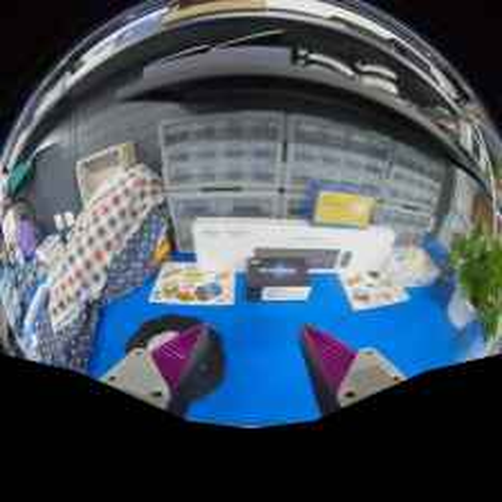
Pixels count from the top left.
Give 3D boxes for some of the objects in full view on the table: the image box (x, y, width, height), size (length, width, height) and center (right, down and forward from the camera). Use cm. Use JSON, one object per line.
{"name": "small black box", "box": [247, 258, 65, 42], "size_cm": [14.1, 9.0, 5.6], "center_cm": [6.3, 7.1, 45.6]}

